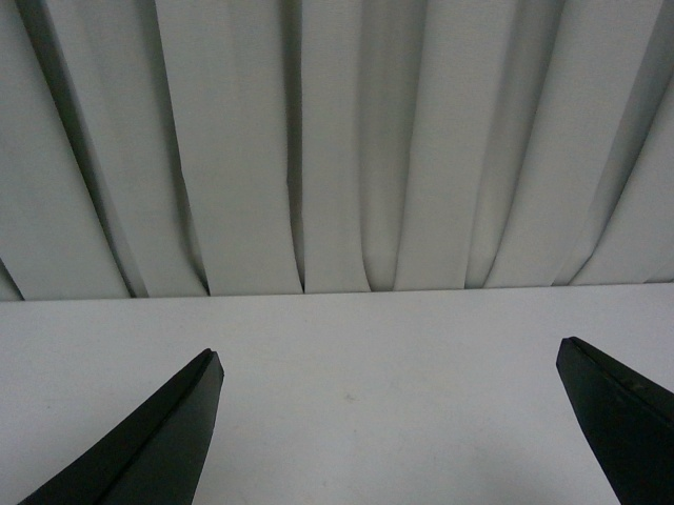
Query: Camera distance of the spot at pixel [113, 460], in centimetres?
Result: approximately 6.6 cm
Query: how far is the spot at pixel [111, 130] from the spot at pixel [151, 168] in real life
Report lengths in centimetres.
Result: approximately 5.3 cm
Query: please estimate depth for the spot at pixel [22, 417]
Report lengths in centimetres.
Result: approximately 40.3 cm
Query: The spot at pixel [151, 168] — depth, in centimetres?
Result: approximately 45.9 cm
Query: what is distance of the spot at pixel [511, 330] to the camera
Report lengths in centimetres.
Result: approximately 50.7 cm
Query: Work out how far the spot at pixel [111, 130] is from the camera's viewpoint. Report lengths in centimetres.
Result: approximately 43.2 cm
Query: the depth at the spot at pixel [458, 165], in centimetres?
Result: approximately 45.4 cm
